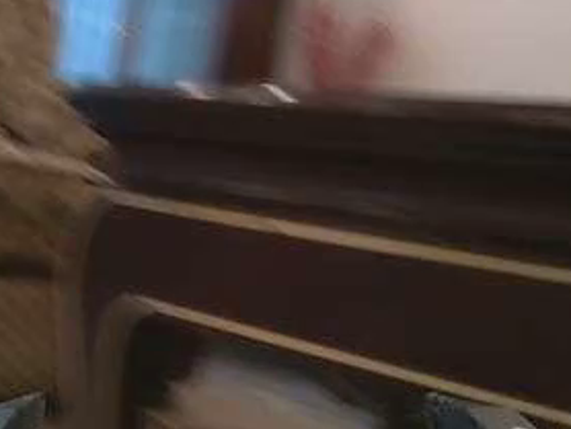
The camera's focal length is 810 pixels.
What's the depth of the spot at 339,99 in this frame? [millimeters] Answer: Around 617 mm.
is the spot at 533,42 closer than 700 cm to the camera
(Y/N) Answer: Y
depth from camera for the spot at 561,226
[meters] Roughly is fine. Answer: Close to 0.55 m.
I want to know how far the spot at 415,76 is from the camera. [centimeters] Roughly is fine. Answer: The depth is 305 cm.
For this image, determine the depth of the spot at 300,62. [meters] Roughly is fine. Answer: Depth: 3.35 m.
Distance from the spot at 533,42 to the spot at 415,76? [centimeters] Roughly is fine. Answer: That's roughly 42 cm.
